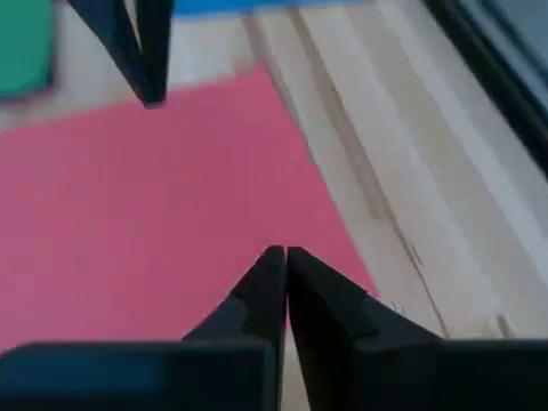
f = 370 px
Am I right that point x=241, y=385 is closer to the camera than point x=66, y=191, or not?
Yes
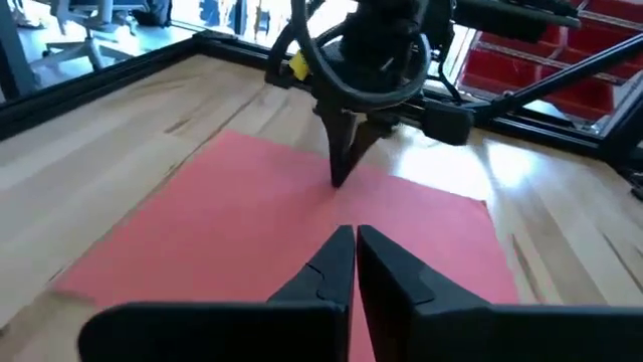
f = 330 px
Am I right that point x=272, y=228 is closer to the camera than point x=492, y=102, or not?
Yes
